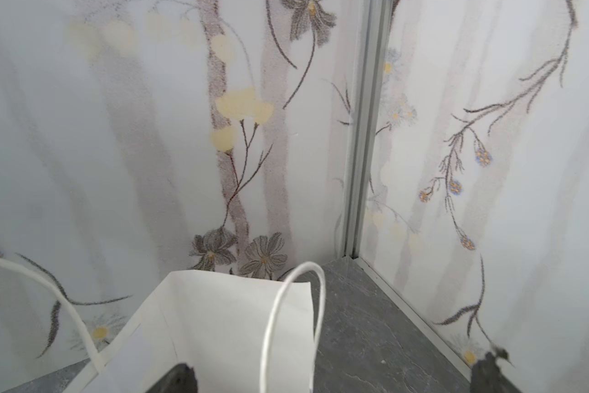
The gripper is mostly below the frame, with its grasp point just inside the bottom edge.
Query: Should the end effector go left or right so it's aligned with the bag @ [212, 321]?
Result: Going by the photo, left.
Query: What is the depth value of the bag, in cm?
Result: The bag sits about 26.4 centimeters away.
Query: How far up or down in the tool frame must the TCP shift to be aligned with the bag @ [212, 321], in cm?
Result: Shift 11.4 centimeters down.
